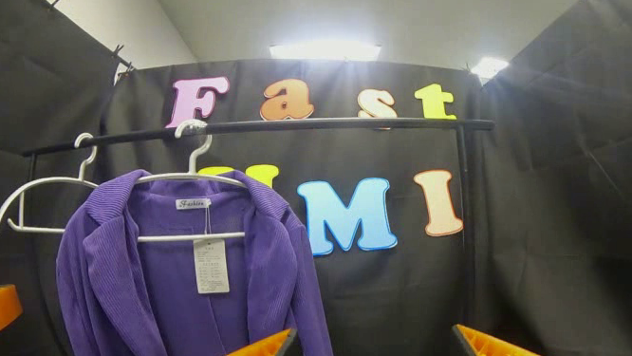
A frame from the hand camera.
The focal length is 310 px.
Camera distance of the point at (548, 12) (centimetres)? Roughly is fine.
181 centimetres
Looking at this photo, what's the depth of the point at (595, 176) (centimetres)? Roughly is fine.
57 centimetres
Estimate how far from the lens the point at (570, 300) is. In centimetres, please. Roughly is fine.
57 centimetres
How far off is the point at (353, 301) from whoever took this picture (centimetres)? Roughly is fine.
98 centimetres
